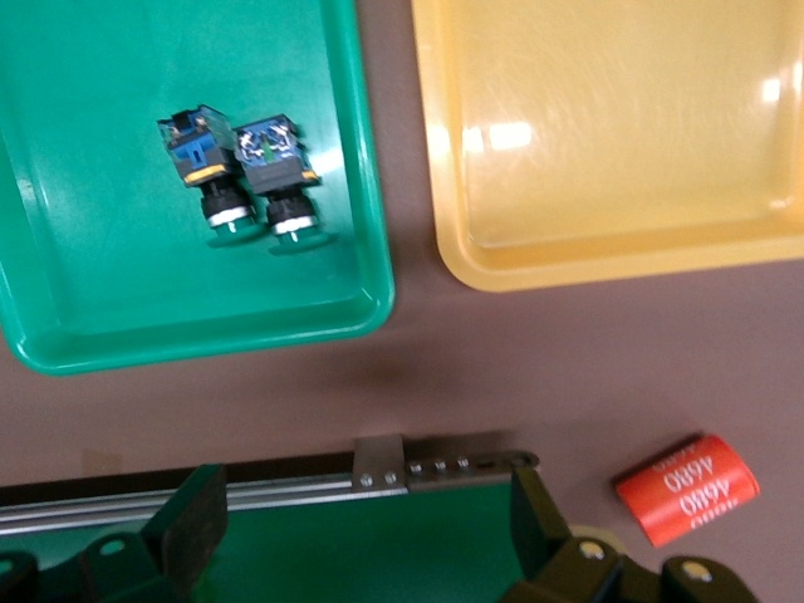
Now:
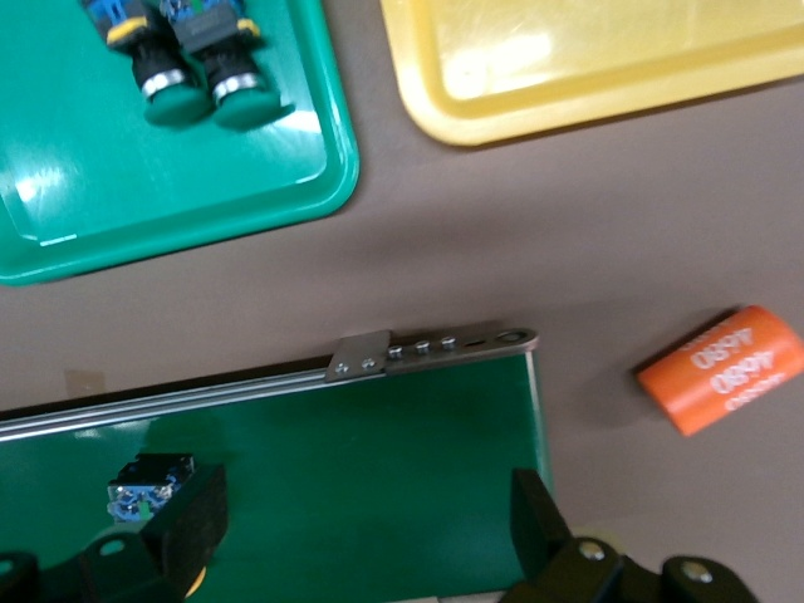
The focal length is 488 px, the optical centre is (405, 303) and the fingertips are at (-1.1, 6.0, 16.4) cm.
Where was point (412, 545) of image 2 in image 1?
out of view
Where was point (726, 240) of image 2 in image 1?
[695, 378]
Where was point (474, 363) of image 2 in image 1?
[487, 486]
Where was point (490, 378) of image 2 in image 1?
[500, 501]
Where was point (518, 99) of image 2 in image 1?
[531, 257]
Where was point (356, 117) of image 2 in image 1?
[394, 257]
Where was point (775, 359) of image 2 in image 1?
[730, 488]
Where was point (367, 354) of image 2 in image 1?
[387, 465]
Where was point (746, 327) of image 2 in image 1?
[708, 456]
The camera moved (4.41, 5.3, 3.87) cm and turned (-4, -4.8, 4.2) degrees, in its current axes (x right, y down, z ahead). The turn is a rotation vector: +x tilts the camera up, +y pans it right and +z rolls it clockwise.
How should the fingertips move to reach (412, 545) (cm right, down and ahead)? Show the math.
Match in image 1: out of view, so can't triangulate
Depth ≈ 28.5 cm
Right of the camera ≈ 0.4 cm
Down from the camera ≈ 14.3 cm
Offset = (right, down, depth) - fingertips = (0.4, 14.3, 28.5) - (-1.1, 6.0, 16.4) = (1.5, 8.3, 12.1) cm
Between the fingers? no
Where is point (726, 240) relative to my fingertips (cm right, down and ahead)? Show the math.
Match in image 1: (695, 378)
Lens distortion: small
With the camera's turn undone = (695, 378) rotated by (4, 4.8, -4.2) degrees = (755, 323)
Parallax in y = 323 - 240 = 83 px
Pixels from centre = 323 - 303 = 20 px
Depth = (focal length · move down - pixels from centre · move ahead) / parallax = (488 · 5.3 - 20 · 3.87) / 83 = (2586.4 - 77.4) / 83 = 2509 / 83 = 30.2 cm
Right of the camera ≈ 20.1 cm
Down from the camera ≈ -4.0 cm
Offset = (right, down, depth) - fingertips = (20.1, -4.0, 30.2) - (-1.1, 6.0, 16.4) = (21.2, -10.0, 13.8) cm
Between the fingers? no
